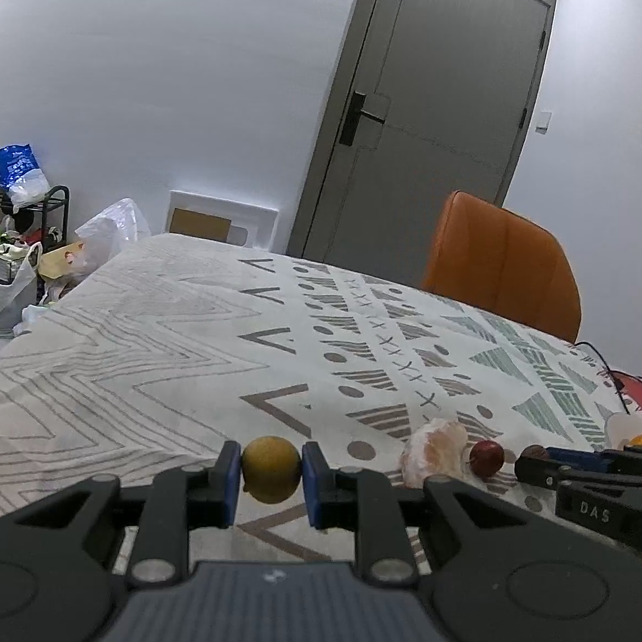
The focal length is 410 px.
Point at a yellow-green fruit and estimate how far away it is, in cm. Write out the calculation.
Position in the image: (269, 459)
Edge pixels: (271, 436), (271, 503)
Size in pixels = 503 - 436 = 67 px
Physical size ~ 2.3 cm
Distance from the camera = focal length * physical size / size in pixels = 410 * 2.3 / 67 = 14.1 cm
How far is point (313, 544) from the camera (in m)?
0.173
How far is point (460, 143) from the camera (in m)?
1.452
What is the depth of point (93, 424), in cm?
19.8
